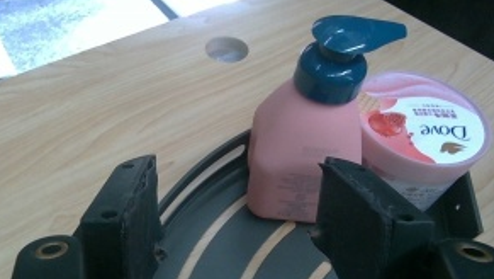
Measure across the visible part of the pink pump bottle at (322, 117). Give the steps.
Physical size ≈ 6.0 cm
Edges: (267, 98), (360, 131)
Apparent size = √((360 - 267)² + (131 - 98)²) = 99 px
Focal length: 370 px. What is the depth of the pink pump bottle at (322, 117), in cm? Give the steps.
Distance = focal length · physical size / apparent size = 370 · 6.0 / 99 = 22.4 cm
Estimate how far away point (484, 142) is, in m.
0.249
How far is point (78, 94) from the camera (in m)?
0.370
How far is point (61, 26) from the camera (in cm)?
148.6
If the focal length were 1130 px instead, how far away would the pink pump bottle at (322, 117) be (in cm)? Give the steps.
Distance = focal length · physical size / apparent size = 1130 · 6.0 / 99 = 68.5 cm
